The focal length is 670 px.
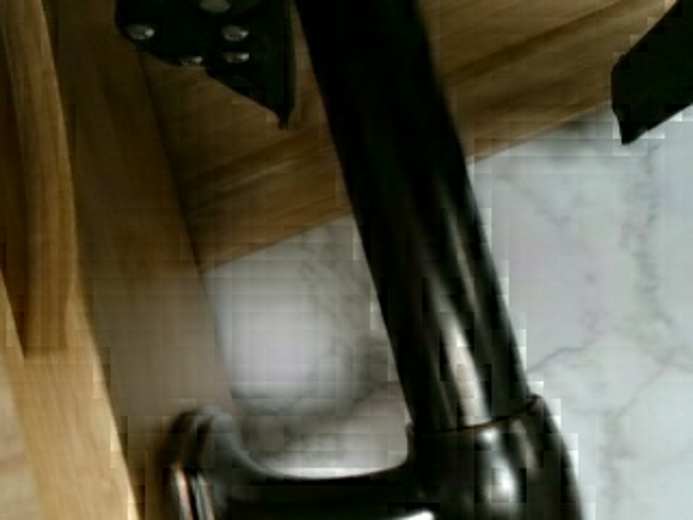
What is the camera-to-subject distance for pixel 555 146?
0.209m

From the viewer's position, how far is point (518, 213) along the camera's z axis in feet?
0.681

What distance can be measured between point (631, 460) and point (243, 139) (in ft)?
0.497

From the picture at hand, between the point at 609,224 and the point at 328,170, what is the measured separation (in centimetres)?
8.8

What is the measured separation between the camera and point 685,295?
0.687 ft

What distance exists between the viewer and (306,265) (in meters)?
0.204

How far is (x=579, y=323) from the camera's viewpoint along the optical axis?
0.208 m

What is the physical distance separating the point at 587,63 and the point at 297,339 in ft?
0.390

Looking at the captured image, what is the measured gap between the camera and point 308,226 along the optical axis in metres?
0.200

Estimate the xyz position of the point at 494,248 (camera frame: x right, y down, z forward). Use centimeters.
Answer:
(4.5, -0.4, 20.7)

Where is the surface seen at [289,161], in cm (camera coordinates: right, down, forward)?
(-1.7, -2.9, 19.6)

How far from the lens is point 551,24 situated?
0.199 meters

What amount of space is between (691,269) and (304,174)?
0.400ft

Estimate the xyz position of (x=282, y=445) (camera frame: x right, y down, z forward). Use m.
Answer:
(-0.019, 0.056, 0.203)

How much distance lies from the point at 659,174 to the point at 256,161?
123 millimetres

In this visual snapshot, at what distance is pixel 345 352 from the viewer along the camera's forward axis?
8.04 inches

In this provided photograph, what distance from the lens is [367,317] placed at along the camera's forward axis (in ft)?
0.671

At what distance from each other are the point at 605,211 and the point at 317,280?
0.091 meters
